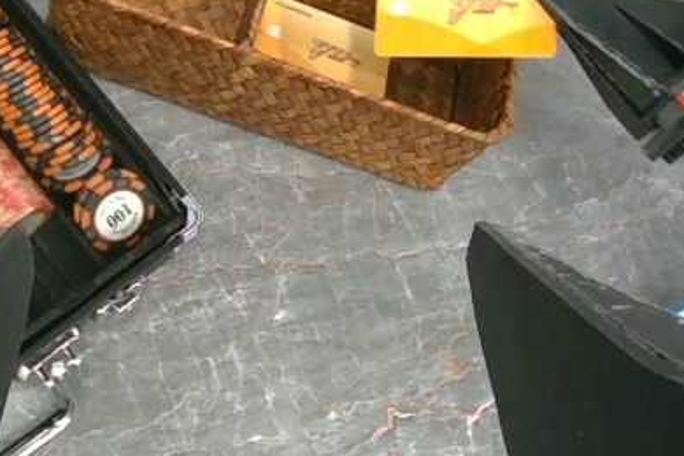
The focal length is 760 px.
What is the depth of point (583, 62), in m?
0.359
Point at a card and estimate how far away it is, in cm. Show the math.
Position in the image: (462, 9)
Endpoints: (377, 6), (539, 6)
Size in pixels = 539 - 377 = 162 px
Actual size ≈ 7.7 cm
Depth = focal length * actual size / size in pixels = 760 * 7.7 / 162 = 36.1 cm
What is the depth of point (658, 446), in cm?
8.0
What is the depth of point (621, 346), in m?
0.088
